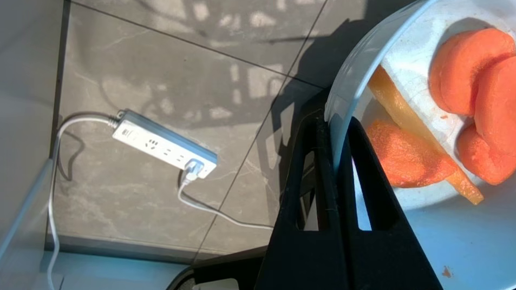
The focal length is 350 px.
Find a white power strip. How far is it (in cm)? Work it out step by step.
Position in the image: (138, 132)
Edges: (118, 122), (214, 167)
Size in the image = √((214 − 118)² + (167 − 122)²) = 106 px
Actual size ≈ 20.4 cm
Depth = focal length × actual size / size in the image = 350 × 20.4 / 106 = 67.4 cm
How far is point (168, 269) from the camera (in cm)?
97.0
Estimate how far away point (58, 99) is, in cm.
62.5
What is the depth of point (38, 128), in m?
0.491
